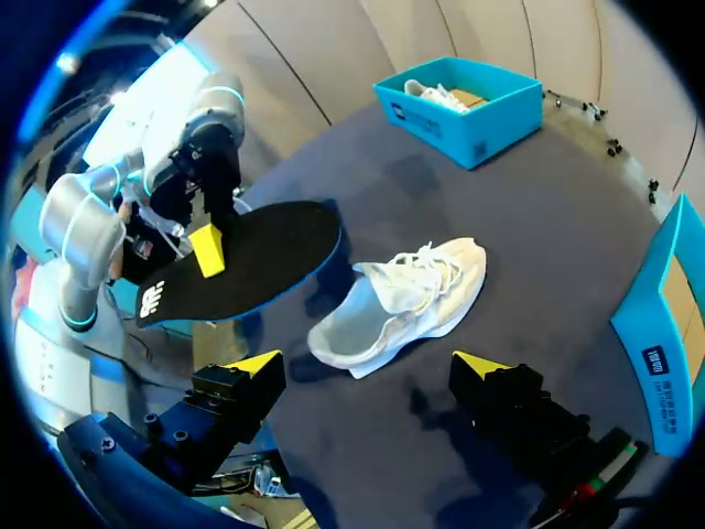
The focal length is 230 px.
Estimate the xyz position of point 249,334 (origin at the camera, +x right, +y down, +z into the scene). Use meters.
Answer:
(-0.286, 0.152, 0.493)

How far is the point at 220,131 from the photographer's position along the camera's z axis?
0.595 feet

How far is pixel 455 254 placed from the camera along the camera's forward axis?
304mm

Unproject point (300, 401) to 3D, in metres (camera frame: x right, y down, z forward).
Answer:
(-0.128, 0.245, 0.374)

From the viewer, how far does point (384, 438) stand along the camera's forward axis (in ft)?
0.966

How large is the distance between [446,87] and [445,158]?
39.5 cm

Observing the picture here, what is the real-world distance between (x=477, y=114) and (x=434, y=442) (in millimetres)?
554

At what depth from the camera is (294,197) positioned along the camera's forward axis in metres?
0.641

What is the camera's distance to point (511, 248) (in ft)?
1.104

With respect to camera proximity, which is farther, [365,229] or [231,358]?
[231,358]

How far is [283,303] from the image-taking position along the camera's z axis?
1.596 feet

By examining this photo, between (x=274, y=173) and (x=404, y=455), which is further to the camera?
(x=274, y=173)

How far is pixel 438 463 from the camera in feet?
0.805

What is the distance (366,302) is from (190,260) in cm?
23.0

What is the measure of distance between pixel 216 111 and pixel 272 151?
6.200 ft

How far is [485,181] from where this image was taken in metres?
0.407

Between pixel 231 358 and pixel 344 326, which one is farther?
pixel 231 358

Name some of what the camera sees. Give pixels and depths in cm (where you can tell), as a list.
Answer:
- shoe [409,303]: 25.3 cm
- insole [243,265]: 16.0 cm
- shoebox [463,105]
